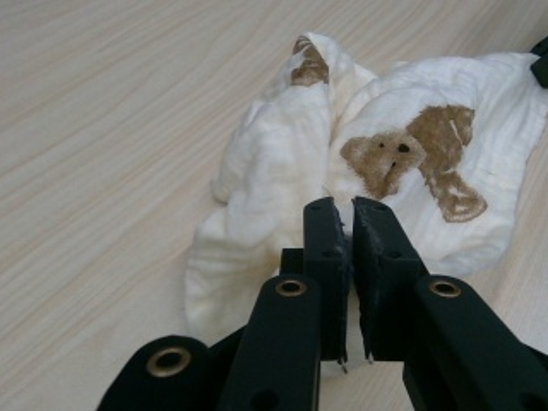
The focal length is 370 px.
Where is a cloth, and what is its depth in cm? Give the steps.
Pixel: (413, 137)
Edge pixels: (211, 182), (514, 211)
Size in the image = sqrt((514 - 211)^2 + (211 - 182)^2) = 304 px
Real size ≈ 15.2 cm
Depth = focal length * real size / size in the image = 370 * 15.2 / 304 = 18.5 cm
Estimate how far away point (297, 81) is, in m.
0.175
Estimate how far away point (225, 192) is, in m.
0.180
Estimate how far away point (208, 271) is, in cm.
14.7
